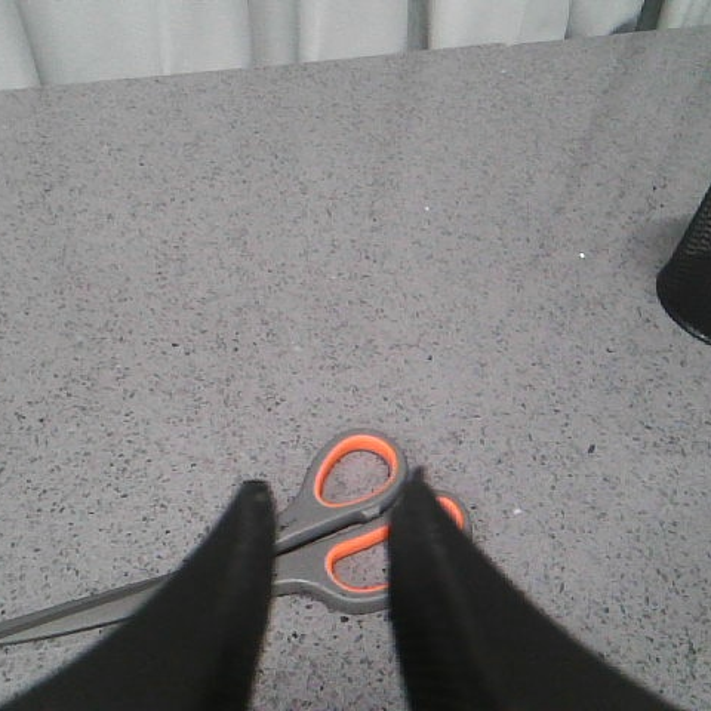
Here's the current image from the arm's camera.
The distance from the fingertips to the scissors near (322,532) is 0.20 m.
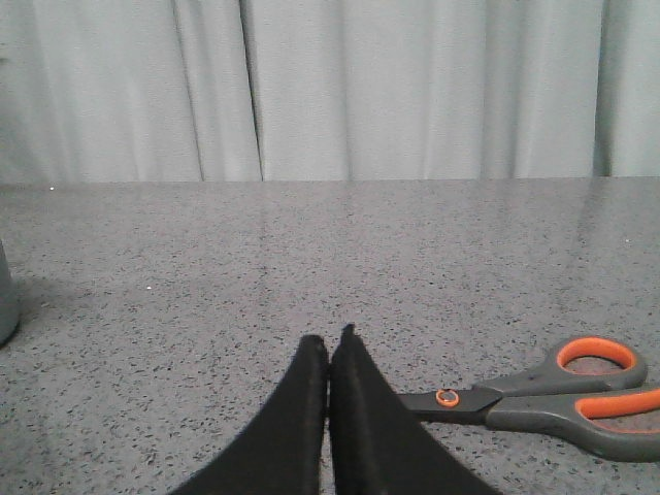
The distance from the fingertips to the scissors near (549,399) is 0.16 m.
